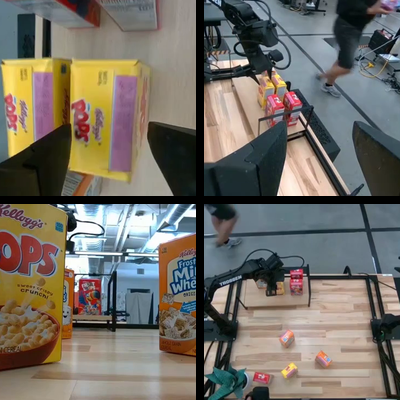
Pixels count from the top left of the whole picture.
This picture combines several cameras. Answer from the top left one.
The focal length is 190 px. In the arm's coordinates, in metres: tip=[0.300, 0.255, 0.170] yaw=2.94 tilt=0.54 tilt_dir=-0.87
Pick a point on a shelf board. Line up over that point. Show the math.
Shelf board: at (181, 62)
Spot straight below the gripper: (108, 131)
Error right in the picture: about 0.040 m
Error up in the picture: about 0.056 m
Picture right, in the arm's axes = (cos(yaw), sin(yaw)) = (cos(2.94), sin(2.94)) = (-0.980, 0.200)
Picture up, in the arm's axes = (-sin(yaw), cos(yaw)) = (-0.200, -0.980)
Move = error right * picture right + error up * picture up = 0.040 * (-0.980, 0.200) + 0.056 * (-0.200, -0.980) = (-0.050, -0.047) m
Target = tip + move = (0.300, 0.255) + (-0.050, -0.047) = (0.250, 0.208) m
Length of the move = sqrt((-0.050)^2 + (-0.047)^2) = 0.069 m
Lined up already (within 0.02 m)? 0.069 >= 0.02, so no
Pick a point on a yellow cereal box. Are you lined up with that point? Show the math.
Yellow cereal box: at (106, 118)
Spot straight below the gripper: (108, 131)
Error right in the picture: about 0.002 m
Error up in the picture: about 0.010 m
Picture right, in the arm's axes = (cos(yaw), sin(yaw)) = (cos(2.94), sin(2.94)) = (-0.980, 0.200)
Picture up, in the arm's axes = (-sin(yaw), cos(yaw)) = (-0.200, -0.980)
Move = error right * picture right + error up * picture up = 0.002 * (-0.980, 0.200) + 0.010 * (-0.200, -0.980) = (-0.004, -0.009) m
Target = tip + move = (0.300, 0.255) + (-0.004, -0.009) = (0.296, 0.246) m
Length of the move = sqrt((-0.004)^2 + (-0.009)^2) = 0.010 m
Lined up (within 0.02 m)? 0.010 < 0.02, so yes
